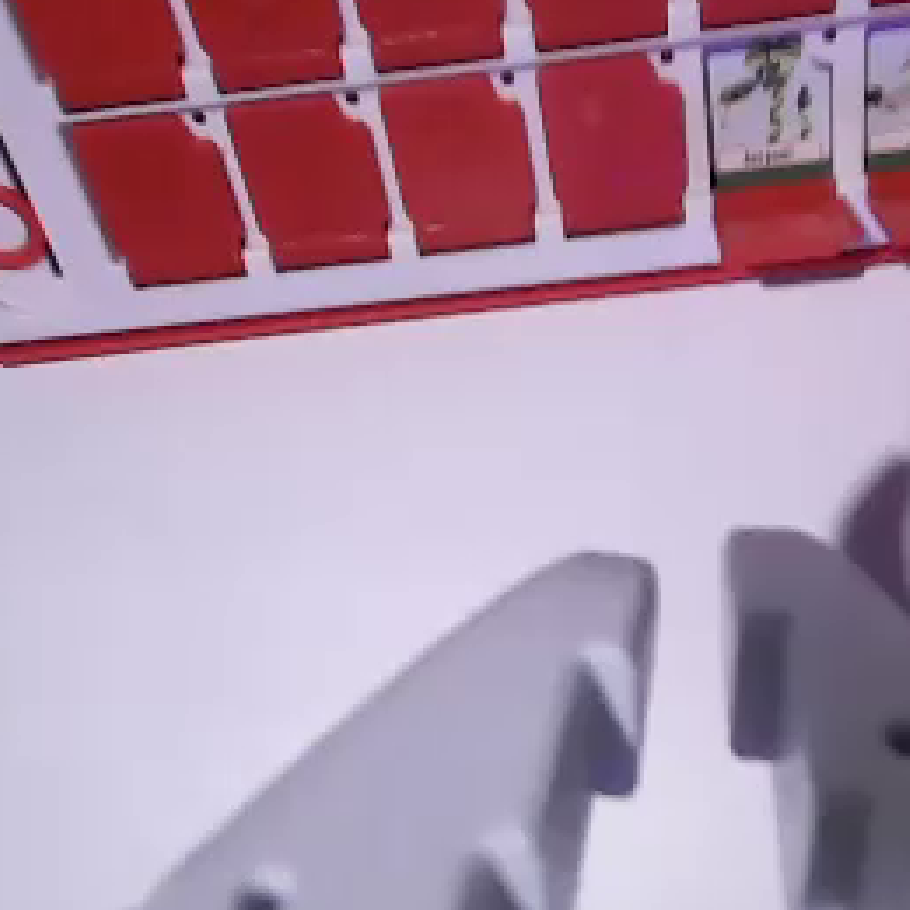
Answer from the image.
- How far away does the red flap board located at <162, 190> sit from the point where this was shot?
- The camera is 9.8 inches from the red flap board located at <162, 190>.
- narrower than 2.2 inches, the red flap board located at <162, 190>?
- Yes.
